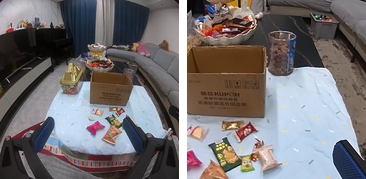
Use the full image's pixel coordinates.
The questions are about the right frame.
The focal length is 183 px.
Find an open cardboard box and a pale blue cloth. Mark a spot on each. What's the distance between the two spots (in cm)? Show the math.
Open cardboard box: at (226, 87), depth ≈ 44.4 cm
Pale blue cloth: at (300, 120), depth ≈ 50.0 cm
Gap across the image ≈ 21.7 cm
Depth gap = 50.0 − 44.4 = 5.6 cm
Straight-line distance = √(gap across the image² + depth gap²) = √(21.7² + 5.6²) = 22.4 cm
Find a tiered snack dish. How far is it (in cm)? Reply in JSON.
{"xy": [226, 28], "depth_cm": 74.1}
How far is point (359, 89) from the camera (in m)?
1.20
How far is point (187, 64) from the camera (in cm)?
52.1
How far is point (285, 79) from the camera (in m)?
0.65
